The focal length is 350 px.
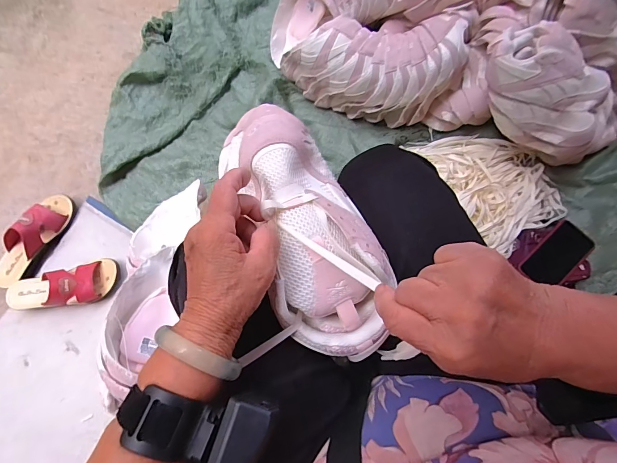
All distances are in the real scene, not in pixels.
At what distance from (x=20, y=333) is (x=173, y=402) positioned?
0.765m

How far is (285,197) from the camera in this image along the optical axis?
12.30 inches

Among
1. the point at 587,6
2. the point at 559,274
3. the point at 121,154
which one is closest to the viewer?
the point at 587,6

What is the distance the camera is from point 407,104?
28.96 inches

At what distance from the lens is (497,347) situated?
189mm

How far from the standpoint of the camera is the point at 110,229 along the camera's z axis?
2.639 feet

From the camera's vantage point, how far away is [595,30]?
60.2 centimetres

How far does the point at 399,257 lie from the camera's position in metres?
0.325

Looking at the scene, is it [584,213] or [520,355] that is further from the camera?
[584,213]

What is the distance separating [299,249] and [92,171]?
0.762 m

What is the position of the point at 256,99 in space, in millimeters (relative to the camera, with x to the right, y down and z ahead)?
(-121, -307, 814)

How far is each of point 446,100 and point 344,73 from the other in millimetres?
231

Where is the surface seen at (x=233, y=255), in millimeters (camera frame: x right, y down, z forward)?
(-53, 17, 247)

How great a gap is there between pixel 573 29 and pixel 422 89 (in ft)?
0.869

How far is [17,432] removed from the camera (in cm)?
72.8

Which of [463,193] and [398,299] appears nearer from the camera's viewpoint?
[398,299]

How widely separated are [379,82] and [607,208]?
0.584m

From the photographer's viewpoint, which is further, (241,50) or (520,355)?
(241,50)

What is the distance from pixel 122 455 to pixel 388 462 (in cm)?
18.1

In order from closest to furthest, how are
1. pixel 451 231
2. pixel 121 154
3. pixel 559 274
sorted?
pixel 451 231 → pixel 559 274 → pixel 121 154

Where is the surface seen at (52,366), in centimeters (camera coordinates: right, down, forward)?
(-54.9, 29.0, 75.0)

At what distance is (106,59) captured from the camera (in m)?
0.905

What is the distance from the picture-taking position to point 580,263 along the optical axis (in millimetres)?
731
